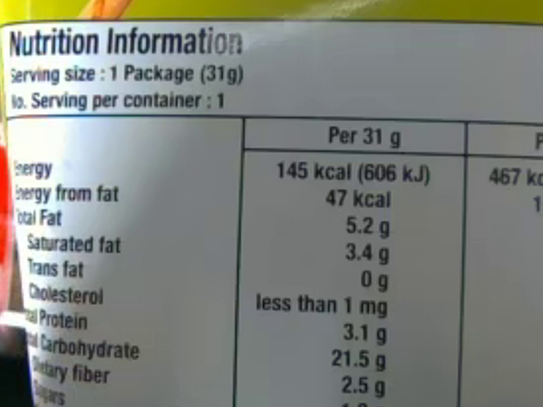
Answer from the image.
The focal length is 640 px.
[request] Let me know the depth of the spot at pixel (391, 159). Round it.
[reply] 6 cm.
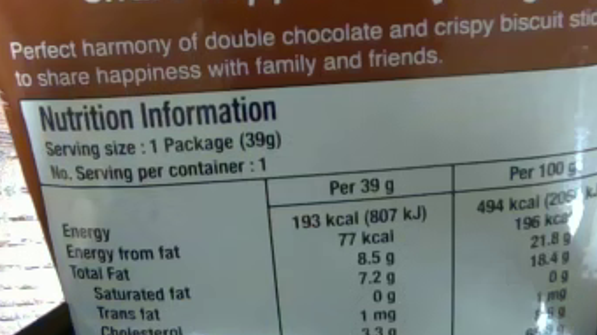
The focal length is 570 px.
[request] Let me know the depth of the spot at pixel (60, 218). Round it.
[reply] 7 cm.
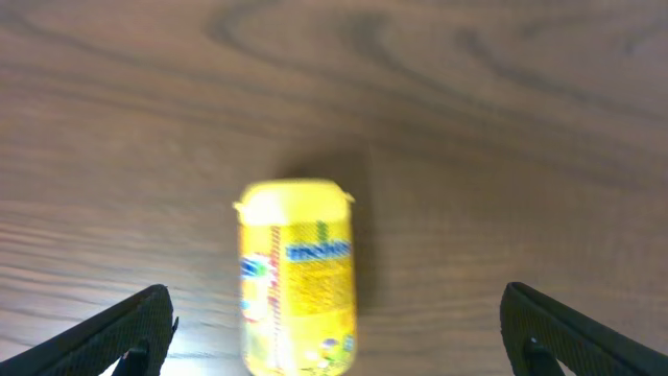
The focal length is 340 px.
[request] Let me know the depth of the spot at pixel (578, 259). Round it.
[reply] 22 cm.
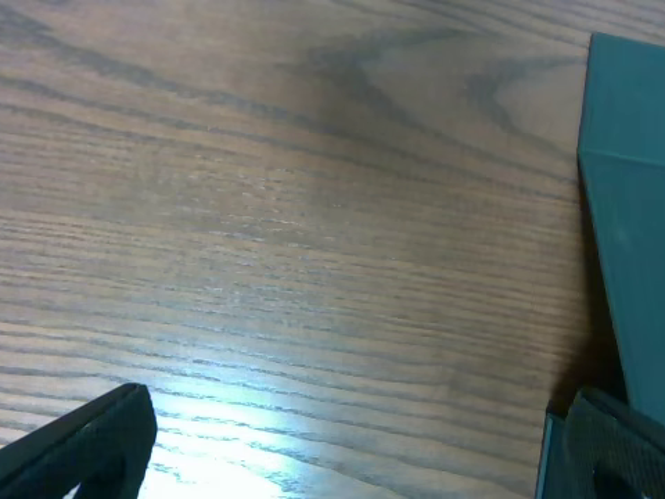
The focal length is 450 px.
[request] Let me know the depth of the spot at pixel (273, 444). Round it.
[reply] 26 cm.
